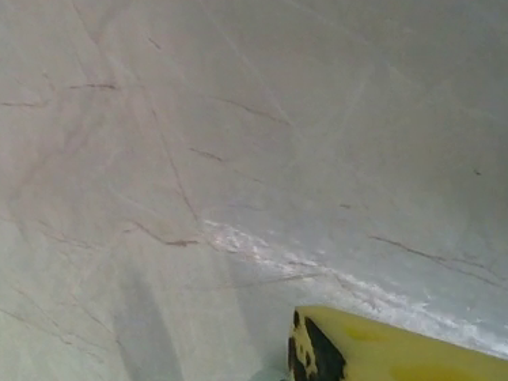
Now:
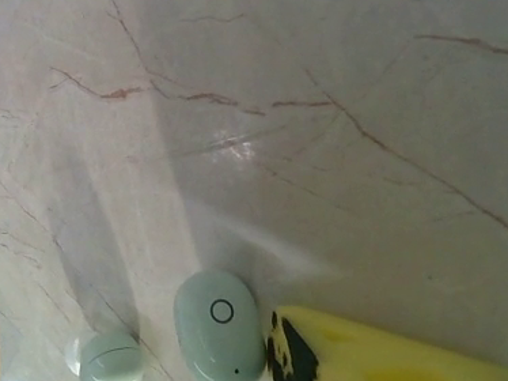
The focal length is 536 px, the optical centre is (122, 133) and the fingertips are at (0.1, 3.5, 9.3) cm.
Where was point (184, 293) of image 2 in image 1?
out of view
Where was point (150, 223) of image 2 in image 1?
[200, 332]
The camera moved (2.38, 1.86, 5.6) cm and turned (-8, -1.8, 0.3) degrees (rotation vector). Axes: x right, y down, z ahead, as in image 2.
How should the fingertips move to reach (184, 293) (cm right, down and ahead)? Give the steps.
In image 1: out of view, so can't triangulate
Depth ≈ 10.5 cm
Right of the camera = (x - centre x) * depth / focal length = (184 - 122) * 10.5 / 536 = 1.2 cm
Down from the camera = (y - centre y) * depth / focal length = (293 - 133) * 10.5 / 536 = 3.1 cm
From the fingertips = (right, down, depth) - fingertips = (1.2, 3.1, 10.5) - (0.1, 3.5, 9.3) = (1.1, -0.4, 1.2) cm
Would closing now pinch that exact spot? maybe
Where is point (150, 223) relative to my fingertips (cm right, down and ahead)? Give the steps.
In image 1: (200, 332)
Lens distortion: small
Corrected for the turn = (200, 332) rotated by (8, 1.8, -0.3) degrees = (215, 251)
Parallax in x = 215 - 150 = 65 px
Pixels from centre = 215 - 122 = 93 px
Depth = (focal length * move right - pixels from centre * move ahead) / parallax = (536 * 2.38 - 93 * 5.6) / 65 = (1275.68 - 520.8) / 65 = 754.88 / 65 = 11.6 cm
Right of the camera = (x - centre x) * depth / focal length = (150 - 122) * 11.6 / 536 = 0.6 cm
Down from the camera = (y - centre y) * depth / focal length = (223 - 133) * 11.6 / 536 = 1.9 cm
From the fingertips = (right, down, depth) - fingertips = (0.6, 1.9, 11.6) - (0.1, 3.5, 9.3) = (0.5, -1.6, 2.3) cm
Would closing now pinch that exact spot? no
